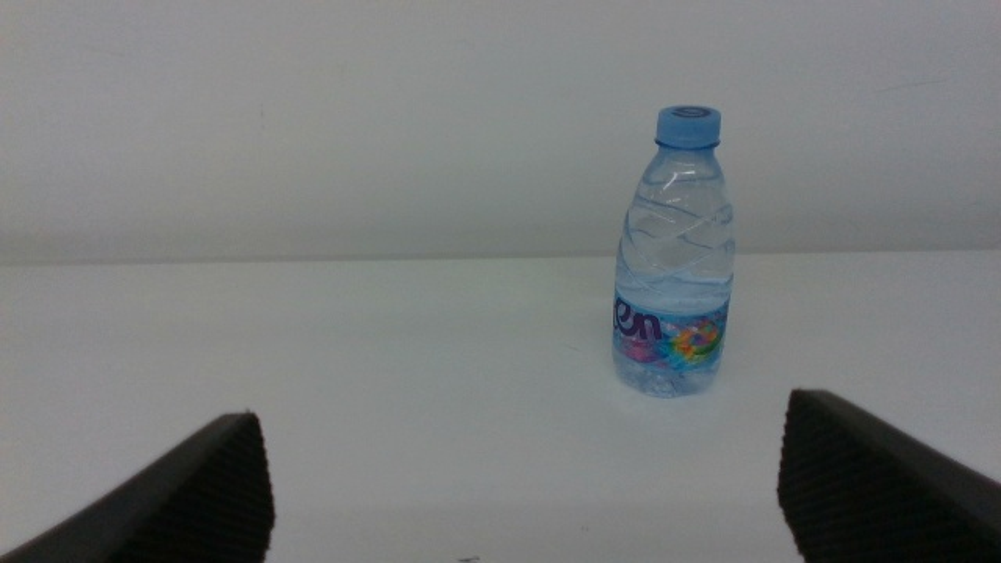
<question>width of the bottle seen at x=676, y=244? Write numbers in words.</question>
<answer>six centimetres</answer>
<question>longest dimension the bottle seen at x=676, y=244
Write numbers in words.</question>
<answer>sixteen centimetres</answer>
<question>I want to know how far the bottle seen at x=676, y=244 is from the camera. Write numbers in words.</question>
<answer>thirty-seven centimetres</answer>
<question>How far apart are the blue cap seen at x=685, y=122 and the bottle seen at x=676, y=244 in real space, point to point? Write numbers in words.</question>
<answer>six centimetres</answer>
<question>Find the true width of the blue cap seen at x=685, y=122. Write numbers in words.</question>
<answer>three centimetres</answer>
